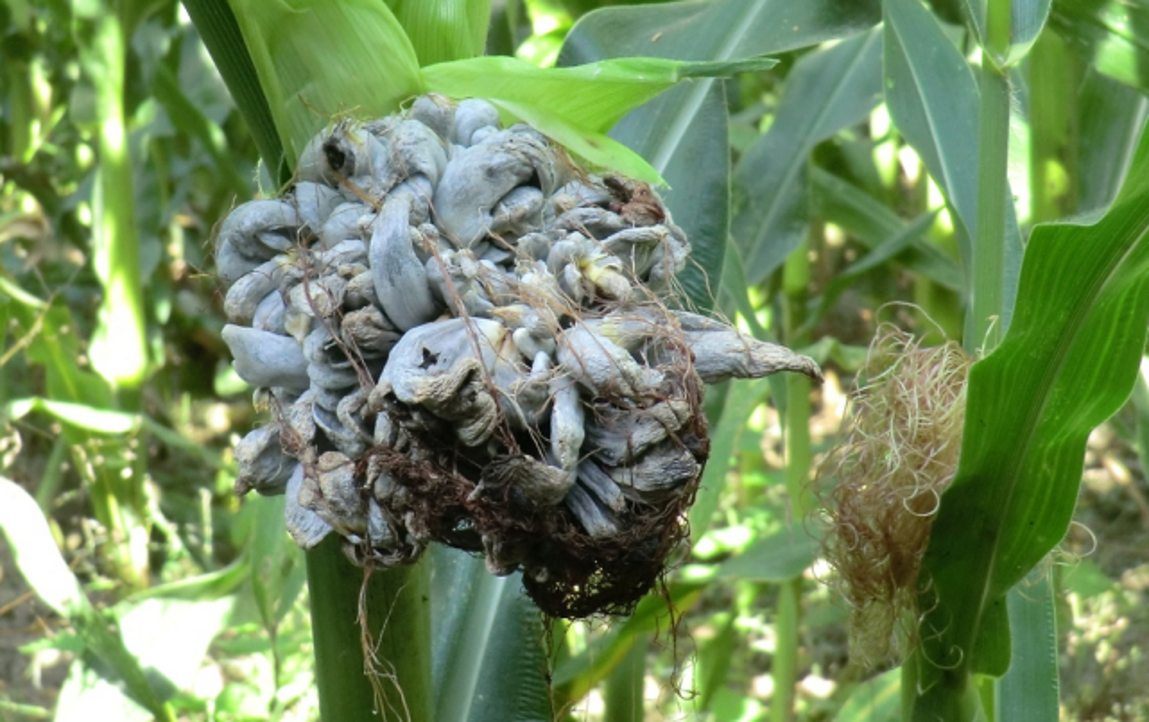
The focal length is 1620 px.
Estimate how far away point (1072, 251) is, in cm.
45.4
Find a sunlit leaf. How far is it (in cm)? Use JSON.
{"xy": [578, 97], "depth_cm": 42.1}
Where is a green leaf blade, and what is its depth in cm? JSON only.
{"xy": [793, 142], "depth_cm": 79.3}
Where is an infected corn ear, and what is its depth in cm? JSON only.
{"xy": [475, 357], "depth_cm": 37.3}
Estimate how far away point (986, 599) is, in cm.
50.9
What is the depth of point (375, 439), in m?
0.381
